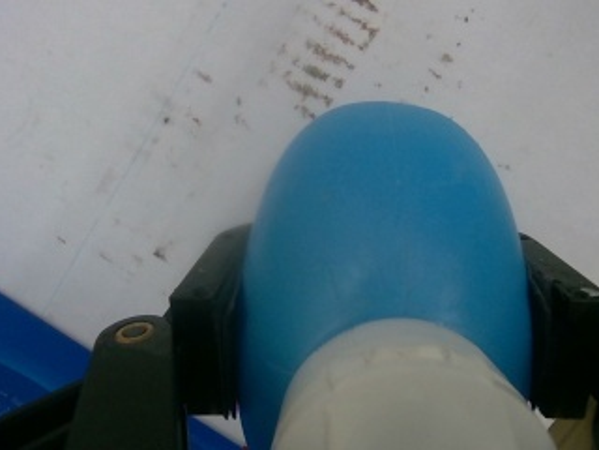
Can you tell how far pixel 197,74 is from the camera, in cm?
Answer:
around 23 cm
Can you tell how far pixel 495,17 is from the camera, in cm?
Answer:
around 21 cm
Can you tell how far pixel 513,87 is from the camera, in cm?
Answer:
around 21 cm
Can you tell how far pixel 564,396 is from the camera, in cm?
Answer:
around 8 cm
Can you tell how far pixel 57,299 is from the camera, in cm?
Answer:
around 25 cm
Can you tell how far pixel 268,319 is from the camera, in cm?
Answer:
around 8 cm
